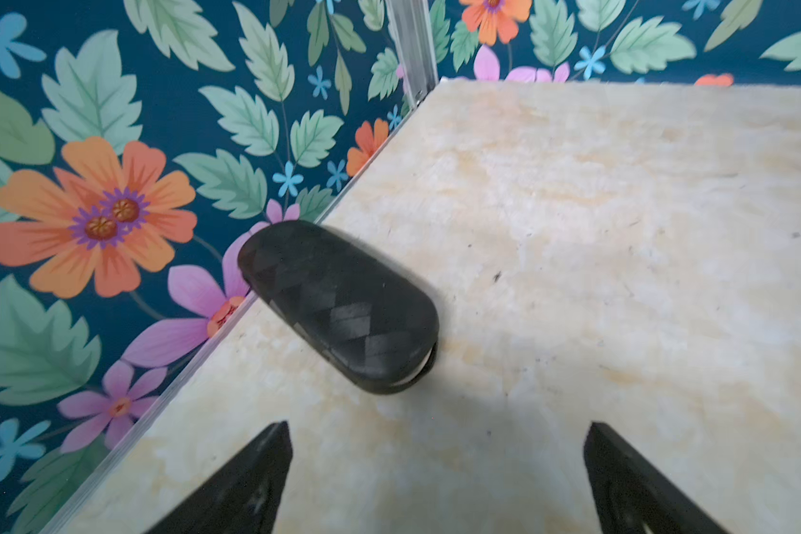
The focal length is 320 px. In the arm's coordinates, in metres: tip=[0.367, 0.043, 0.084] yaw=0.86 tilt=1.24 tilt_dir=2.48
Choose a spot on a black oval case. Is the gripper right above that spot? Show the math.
Black oval case: at (338, 306)
Going straight down, the gripper lands at: (465, 490)
Error right in the image ≈ -0.068 m
Error up in the image ≈ 0.084 m
Image right, in the arm's axes = (cos(yaw), sin(yaw)) = (cos(0.86), sin(0.86)) = (0.652, 0.758)
Image up, in the arm's axes = (-sin(yaw), cos(yaw)) = (-0.758, 0.652)
Move = error right * image right + error up * image up = -0.068 * (0.652, 0.758) + 0.084 * (-0.758, 0.652) = (-0.108, 0.003) m
Goal = tip + move = (0.367, 0.043) + (-0.108, 0.003) = (0.259, 0.046) m
Length of the move = sqrt((-0.108)^2 + 0.003^2) = 0.108 m
Lined up (within 0.02 m)? 0.108 >= 0.02, so no
